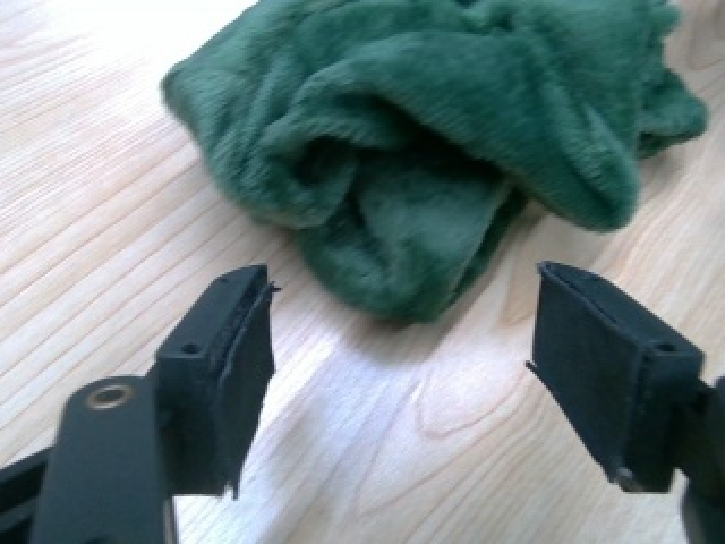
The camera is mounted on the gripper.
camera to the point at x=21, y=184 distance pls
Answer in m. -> 0.173
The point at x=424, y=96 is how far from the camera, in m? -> 0.117
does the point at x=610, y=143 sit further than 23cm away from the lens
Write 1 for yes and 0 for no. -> 0
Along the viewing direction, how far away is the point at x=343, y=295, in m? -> 0.143
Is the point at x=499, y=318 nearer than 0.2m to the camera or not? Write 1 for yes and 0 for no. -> 1
